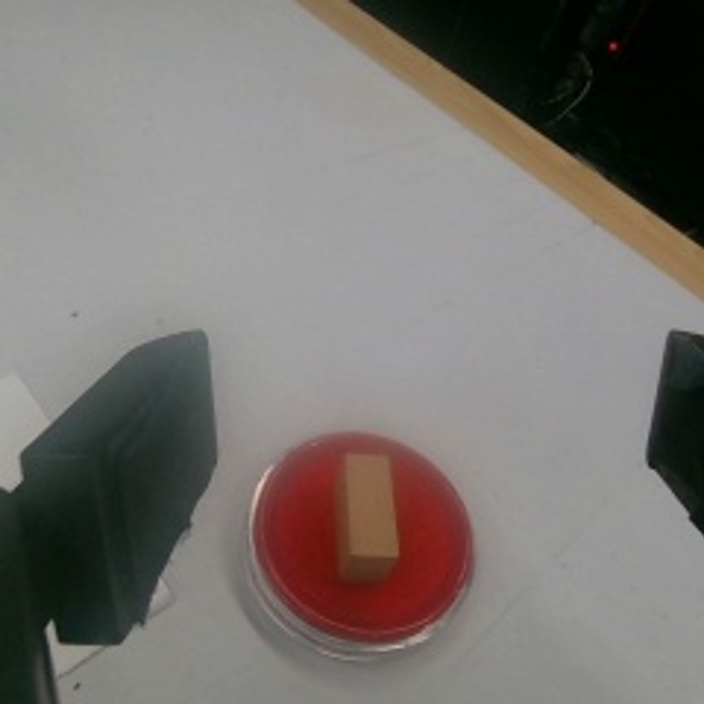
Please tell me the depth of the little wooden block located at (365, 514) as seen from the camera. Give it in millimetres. approx. 194 millimetres
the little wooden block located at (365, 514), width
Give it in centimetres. approx. 1.9 centimetres
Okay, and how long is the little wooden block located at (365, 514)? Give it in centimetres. approx. 4.0 centimetres
